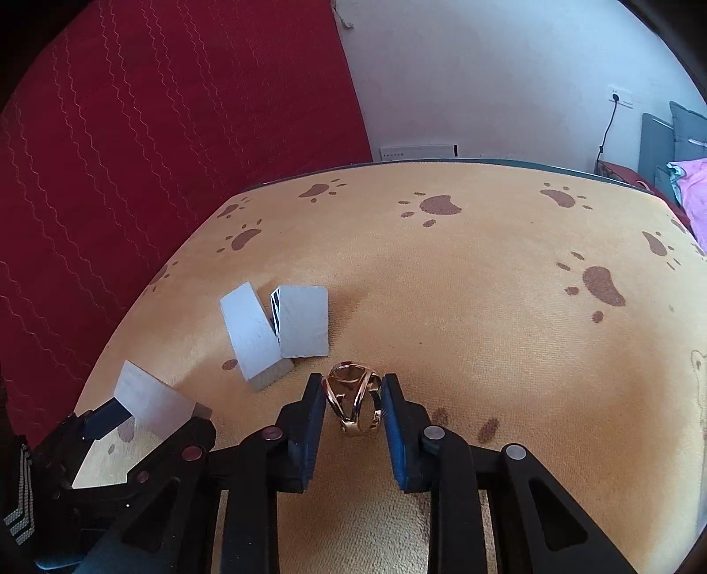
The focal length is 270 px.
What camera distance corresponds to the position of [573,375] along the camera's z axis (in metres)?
0.110

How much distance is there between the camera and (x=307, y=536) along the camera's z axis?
0.093m

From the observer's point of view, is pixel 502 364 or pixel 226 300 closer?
pixel 502 364

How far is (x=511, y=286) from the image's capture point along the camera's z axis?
0.160 metres

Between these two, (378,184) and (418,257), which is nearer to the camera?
(418,257)

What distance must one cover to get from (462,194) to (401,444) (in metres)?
0.255

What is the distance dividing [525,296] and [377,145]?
4.617ft

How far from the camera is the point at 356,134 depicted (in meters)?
1.067

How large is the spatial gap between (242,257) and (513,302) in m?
0.252

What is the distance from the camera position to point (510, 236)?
0.192 metres

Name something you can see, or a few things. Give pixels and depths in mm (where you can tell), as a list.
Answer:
- white bar [252,336]: 166 mm
- wedge [303,320]: 151 mm
- red curtain [133,155]

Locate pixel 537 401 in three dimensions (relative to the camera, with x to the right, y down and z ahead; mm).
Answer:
(92, 45, 109)

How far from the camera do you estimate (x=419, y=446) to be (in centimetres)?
7.4

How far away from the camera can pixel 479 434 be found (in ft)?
0.358

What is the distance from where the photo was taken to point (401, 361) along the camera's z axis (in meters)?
0.146

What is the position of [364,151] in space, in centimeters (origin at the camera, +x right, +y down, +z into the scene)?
(4.6, -78.6, 117.4)

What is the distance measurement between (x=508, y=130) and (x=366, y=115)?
719mm

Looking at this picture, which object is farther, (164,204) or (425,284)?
(164,204)
